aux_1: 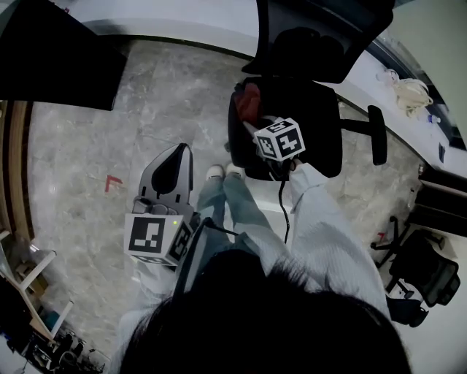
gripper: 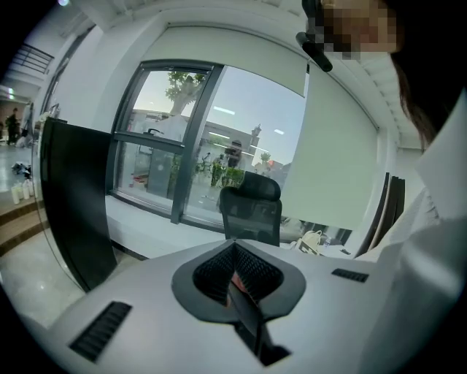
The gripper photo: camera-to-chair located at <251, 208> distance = 73.4 centimeters.
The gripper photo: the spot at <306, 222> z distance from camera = 137.5 centimeters.
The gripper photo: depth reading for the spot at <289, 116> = 83.3 centimeters.
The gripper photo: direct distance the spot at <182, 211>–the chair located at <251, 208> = 66.6 centimeters.
